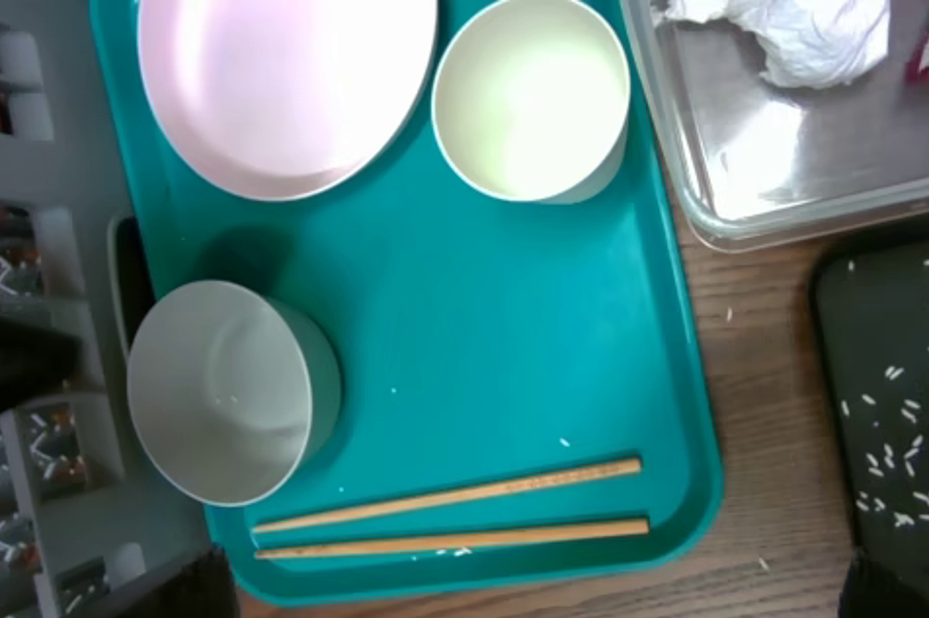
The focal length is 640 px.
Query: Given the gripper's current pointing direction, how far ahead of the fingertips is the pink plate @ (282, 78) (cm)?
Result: Roughly 31.3 centimeters.
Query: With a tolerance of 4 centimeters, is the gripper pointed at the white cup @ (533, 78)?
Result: No.
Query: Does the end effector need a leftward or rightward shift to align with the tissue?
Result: Should be right.
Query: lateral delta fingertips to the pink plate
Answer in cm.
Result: My estimate is 14.5 centimeters to the left.
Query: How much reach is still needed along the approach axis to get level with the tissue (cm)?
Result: Roughly 20.7 centimeters.
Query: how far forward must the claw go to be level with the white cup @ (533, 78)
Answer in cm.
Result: About 18.9 centimeters, forward only.
